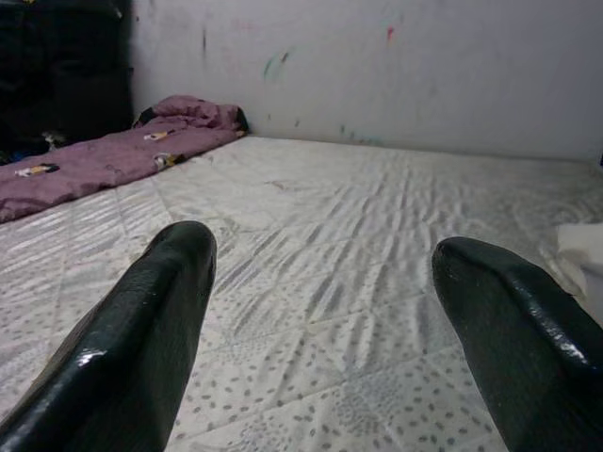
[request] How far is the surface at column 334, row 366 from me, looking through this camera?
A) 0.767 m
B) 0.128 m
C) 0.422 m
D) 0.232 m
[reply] C
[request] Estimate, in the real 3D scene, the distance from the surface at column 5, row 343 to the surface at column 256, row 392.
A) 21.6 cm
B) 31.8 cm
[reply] B
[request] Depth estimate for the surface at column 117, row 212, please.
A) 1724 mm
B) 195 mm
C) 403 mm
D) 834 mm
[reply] D
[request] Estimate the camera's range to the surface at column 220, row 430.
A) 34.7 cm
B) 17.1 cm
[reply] A
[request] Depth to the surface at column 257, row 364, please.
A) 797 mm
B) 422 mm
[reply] B
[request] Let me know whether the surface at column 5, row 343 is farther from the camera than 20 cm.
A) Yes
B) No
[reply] A
